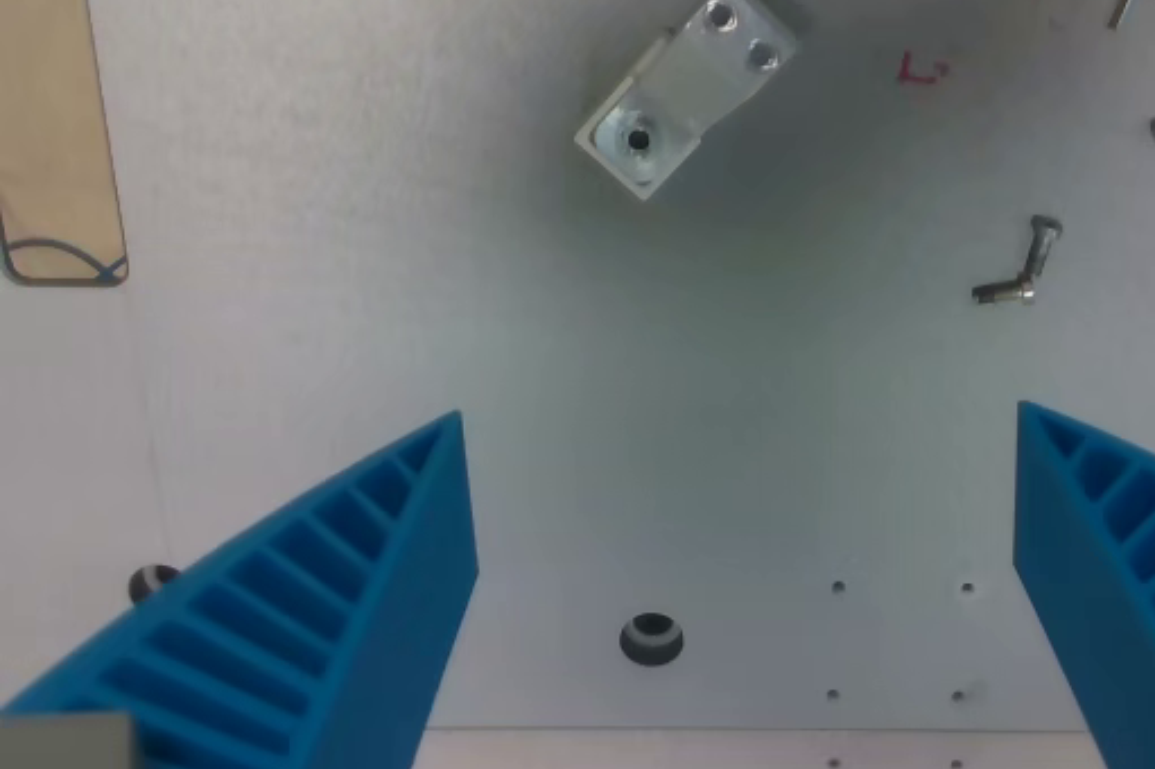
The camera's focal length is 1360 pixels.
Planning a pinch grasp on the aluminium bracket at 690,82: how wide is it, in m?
Close to 0.018 m.
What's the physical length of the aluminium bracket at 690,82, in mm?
43 mm end to end.
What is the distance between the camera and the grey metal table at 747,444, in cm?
30.0 cm.
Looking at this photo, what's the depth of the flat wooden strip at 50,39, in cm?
That's 25.8 cm.
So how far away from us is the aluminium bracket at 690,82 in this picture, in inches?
Depth: 9.9 in.
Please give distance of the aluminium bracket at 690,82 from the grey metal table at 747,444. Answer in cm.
It comes to 8.5 cm.
